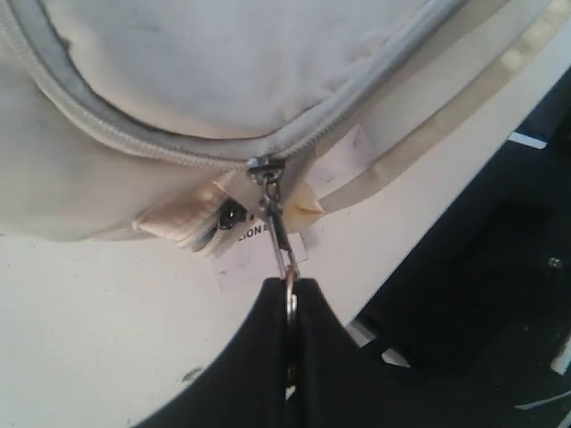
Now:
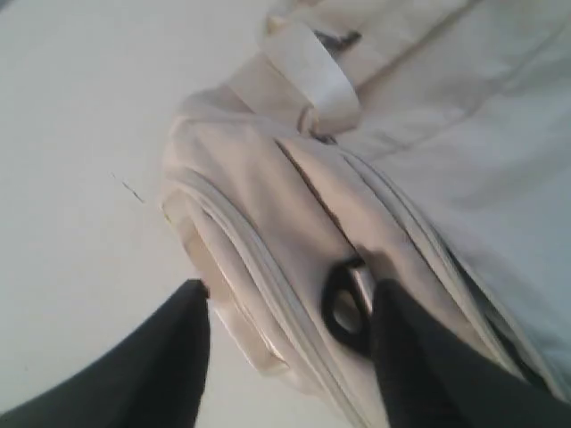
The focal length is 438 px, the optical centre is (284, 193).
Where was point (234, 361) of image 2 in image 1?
out of view
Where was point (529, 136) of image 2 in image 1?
out of view
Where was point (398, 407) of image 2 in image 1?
on the gripper
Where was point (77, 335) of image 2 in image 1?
out of view
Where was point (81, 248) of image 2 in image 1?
out of view
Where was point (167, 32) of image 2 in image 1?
out of view
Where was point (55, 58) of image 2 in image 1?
out of view
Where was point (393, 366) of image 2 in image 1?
on the gripper
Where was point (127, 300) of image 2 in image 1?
out of view
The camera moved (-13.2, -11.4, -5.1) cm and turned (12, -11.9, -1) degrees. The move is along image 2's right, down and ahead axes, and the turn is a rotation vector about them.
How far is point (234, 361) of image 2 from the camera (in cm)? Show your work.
Match in image 1: out of view, so can't triangulate
Depth ~ 39.2 cm
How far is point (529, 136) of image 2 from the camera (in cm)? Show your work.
Match in image 1: out of view, so can't triangulate
Depth ~ 32.7 cm
